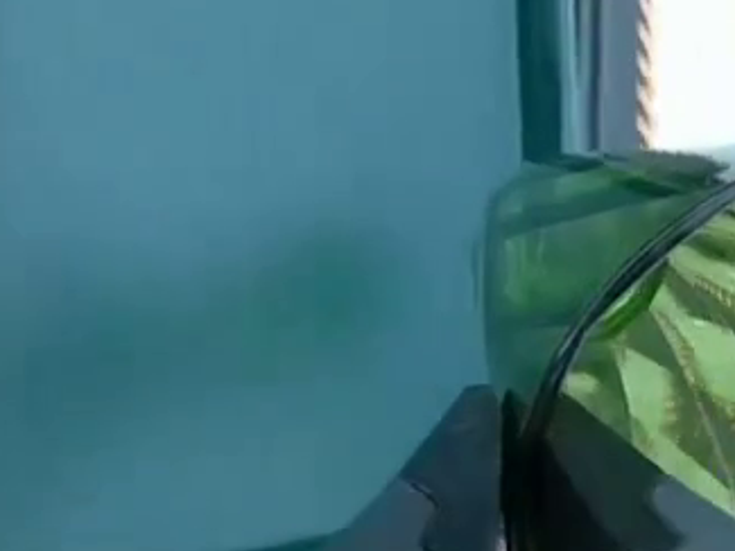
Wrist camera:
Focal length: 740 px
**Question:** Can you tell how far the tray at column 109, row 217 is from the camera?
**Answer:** 28.3 cm

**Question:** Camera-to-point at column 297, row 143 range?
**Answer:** 31.1 cm

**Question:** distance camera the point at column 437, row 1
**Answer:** 33.7 cm

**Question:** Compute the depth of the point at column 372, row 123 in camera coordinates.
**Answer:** 32.4 cm

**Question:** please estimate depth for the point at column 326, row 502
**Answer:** 31.2 cm

